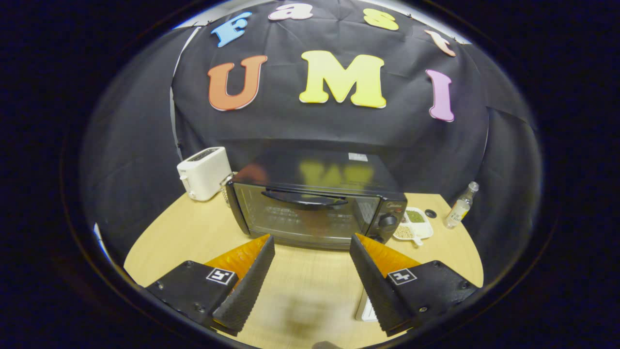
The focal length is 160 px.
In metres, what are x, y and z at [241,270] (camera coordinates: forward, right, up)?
(0.079, -0.049, -0.073)

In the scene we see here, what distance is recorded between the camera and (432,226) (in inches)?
15.19

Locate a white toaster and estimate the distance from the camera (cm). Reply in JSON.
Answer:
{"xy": [203, 173], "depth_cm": 44.3}

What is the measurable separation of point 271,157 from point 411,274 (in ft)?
1.279

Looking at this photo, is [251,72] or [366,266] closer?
[366,266]

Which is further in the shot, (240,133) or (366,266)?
(240,133)

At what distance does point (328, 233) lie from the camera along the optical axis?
0.997 feet

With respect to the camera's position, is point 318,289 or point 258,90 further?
point 258,90

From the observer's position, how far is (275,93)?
546mm

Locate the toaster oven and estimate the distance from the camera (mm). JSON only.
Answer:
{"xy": [317, 203], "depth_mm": 242}

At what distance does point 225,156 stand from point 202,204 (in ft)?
0.814

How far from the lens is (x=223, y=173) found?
0.559 meters

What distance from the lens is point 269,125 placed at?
60.7cm

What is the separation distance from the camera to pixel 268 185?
258 millimetres

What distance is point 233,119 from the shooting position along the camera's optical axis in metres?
0.592

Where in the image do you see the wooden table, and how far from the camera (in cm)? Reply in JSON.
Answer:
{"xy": [193, 237], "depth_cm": 31.2}

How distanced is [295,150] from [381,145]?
0.380 meters

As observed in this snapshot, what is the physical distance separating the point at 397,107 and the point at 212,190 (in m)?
0.836

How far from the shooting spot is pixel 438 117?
0.489m

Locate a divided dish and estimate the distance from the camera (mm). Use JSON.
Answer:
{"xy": [414, 224], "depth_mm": 384}

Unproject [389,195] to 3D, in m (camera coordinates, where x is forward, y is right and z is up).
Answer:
(0.238, 0.126, -0.035)
